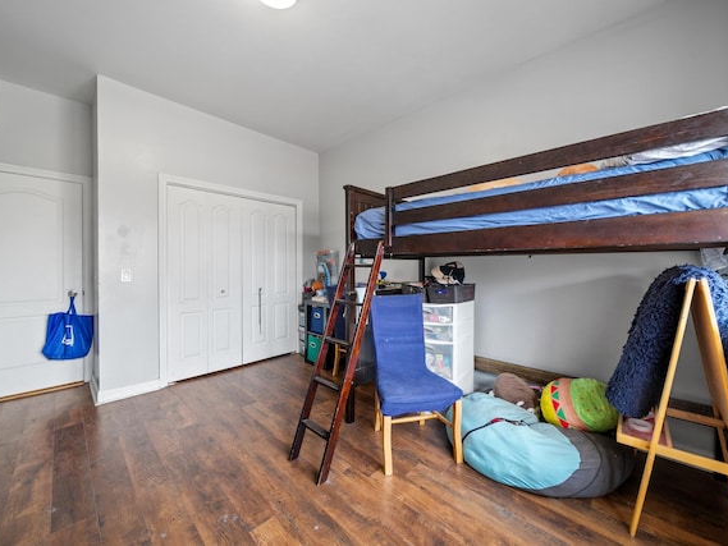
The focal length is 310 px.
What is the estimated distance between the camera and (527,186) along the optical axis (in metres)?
1.49

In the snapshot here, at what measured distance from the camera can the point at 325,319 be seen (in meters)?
3.53

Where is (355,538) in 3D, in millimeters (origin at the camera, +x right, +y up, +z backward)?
(-37, -1161, -1335)

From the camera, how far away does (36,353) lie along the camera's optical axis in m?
2.96

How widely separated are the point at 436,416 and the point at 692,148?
5.96 ft

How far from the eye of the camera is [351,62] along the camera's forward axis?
2530 millimetres

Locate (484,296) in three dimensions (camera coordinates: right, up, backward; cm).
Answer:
(109, -21, -274)

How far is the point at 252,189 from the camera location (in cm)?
375

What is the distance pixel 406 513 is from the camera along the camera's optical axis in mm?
1465

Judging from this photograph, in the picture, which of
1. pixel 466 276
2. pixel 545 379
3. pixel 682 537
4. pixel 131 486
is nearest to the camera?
pixel 682 537

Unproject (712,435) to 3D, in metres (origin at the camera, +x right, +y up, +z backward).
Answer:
(2.14, -1.00, -1.83)

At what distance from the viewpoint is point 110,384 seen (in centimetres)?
277

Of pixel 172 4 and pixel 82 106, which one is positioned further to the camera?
pixel 82 106

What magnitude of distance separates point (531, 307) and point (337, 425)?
1.78 m

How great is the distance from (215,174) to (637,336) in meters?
3.85

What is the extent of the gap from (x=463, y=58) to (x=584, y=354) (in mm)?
2480

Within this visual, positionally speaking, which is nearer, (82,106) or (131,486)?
(131,486)

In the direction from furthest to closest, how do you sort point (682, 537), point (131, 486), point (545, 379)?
point (545, 379), point (131, 486), point (682, 537)

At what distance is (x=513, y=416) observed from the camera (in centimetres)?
194

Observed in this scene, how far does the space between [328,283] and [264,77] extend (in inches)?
91.4

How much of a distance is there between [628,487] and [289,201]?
4059mm

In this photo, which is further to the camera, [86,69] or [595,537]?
[86,69]

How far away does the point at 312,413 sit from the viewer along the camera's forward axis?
2.51 m
